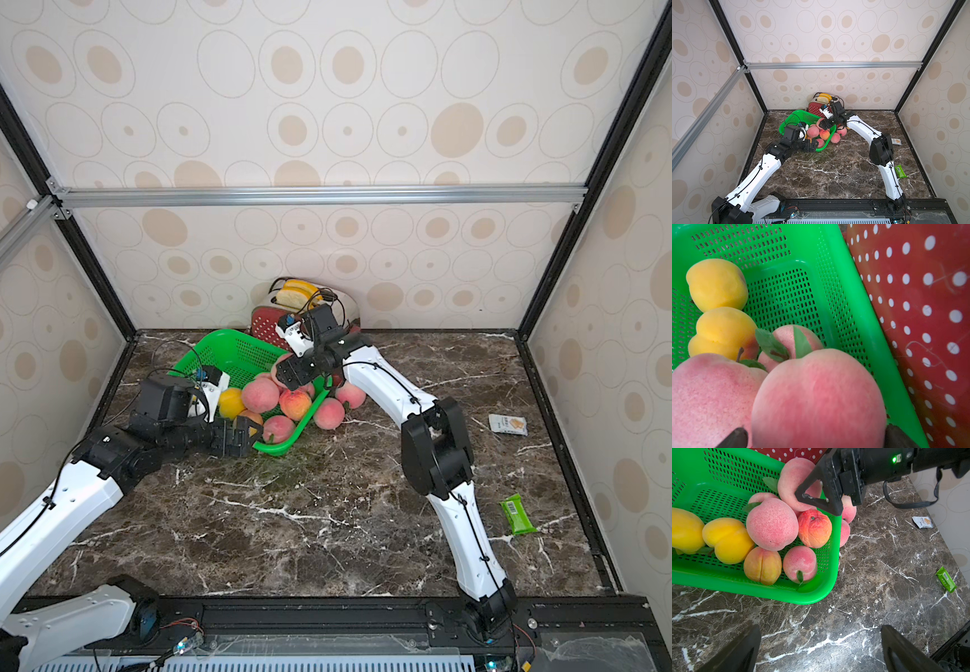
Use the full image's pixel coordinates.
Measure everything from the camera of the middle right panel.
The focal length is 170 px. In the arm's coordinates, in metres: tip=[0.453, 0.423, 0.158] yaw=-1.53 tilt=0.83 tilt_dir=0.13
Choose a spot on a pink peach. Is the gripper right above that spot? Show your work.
Pink peach: pixel (816, 399)
Where the gripper would land: (817, 435)
Offset right in the image ≈ 0.002 m
Offset up in the image ≈ 0.018 m
Image right, in the arm's axes = (cos(yaw), sin(yaw)) = (cos(-1.53), sin(-1.53)) = (0.041, -0.999)
Image up, in the arm's axes = (-sin(yaw), cos(yaw)) = (0.999, 0.041)
Move = offset right * image right + offset up * image up = 0.002 * (0.041, -0.999) + 0.018 * (0.999, 0.041) = (0.018, -0.001) m
Goal = tip + move = (0.453, 0.423) + (0.018, -0.001) = (0.471, 0.422) m
Length of the move = sqrt(0.018^2 + (-0.001)^2) = 0.018 m
Lined up (within 0.02 m)? 0.018 < 0.02, so yes
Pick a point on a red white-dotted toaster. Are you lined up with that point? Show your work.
Red white-dotted toaster: pixel (965, 296)
Where the gripper would land: (817, 435)
Offset right in the image ≈ 0.073 m
Offset up in the image ≈ 0.060 m
Image right, in the arm's axes = (cos(yaw), sin(yaw)) = (cos(-1.53), sin(-1.53)) = (0.041, -0.999)
Image up, in the arm's axes = (-sin(yaw), cos(yaw)) = (0.999, 0.041)
Move = offset right * image right + offset up * image up = 0.073 * (0.041, -0.999) + 0.060 * (0.999, 0.041) = (0.063, -0.070) m
Goal = tip + move = (0.453, 0.423) + (0.063, -0.070) = (0.516, 0.353) m
Length of the move = sqrt(0.063^2 + (-0.070)^2) = 0.094 m
Lined up (within 0.02 m)? 0.094 >= 0.02, so no
